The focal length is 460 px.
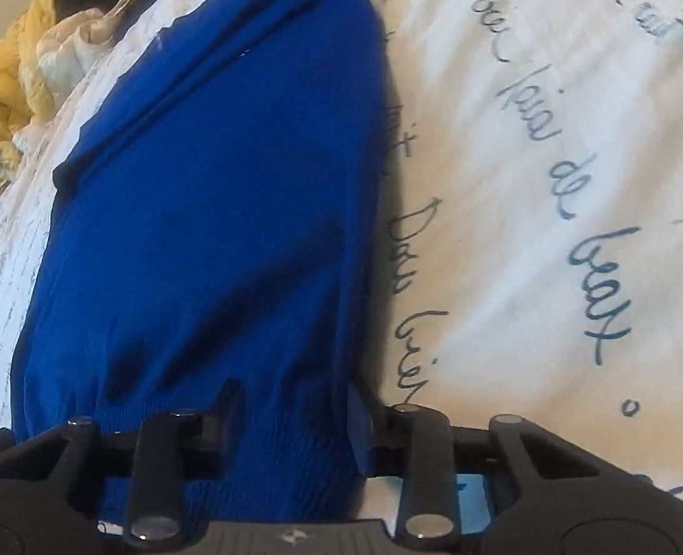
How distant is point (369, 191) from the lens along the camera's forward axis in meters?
0.183

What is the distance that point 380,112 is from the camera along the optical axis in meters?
0.207

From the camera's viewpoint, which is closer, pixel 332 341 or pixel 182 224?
pixel 332 341

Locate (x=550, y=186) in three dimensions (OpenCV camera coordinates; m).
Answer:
(0.073, -0.031, 0.148)

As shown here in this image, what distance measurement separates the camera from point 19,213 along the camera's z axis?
61.9 cm

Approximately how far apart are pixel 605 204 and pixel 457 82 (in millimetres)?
93

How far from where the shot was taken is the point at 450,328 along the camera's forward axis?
0.152 meters

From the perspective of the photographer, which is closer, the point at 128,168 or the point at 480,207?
the point at 480,207

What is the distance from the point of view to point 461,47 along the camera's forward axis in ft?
0.654

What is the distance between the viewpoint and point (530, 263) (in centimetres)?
14.3

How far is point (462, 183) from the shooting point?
171 millimetres

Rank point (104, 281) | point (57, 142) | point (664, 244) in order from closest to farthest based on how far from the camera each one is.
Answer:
point (664, 244) < point (104, 281) < point (57, 142)

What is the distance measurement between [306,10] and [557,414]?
30.5 cm

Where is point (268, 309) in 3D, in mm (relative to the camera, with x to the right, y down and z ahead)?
(-31, 14, 199)

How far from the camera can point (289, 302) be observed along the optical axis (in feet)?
0.632

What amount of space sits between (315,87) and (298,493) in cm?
20.6

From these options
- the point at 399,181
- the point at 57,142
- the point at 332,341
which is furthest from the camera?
the point at 57,142

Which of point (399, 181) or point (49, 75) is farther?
point (49, 75)

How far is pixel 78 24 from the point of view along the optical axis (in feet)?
2.618

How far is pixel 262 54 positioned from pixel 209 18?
0.161 meters

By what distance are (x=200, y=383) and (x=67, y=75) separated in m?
0.935

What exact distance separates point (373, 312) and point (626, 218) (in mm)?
95

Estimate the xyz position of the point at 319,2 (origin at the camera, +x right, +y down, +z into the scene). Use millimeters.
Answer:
(-12, -196, 292)
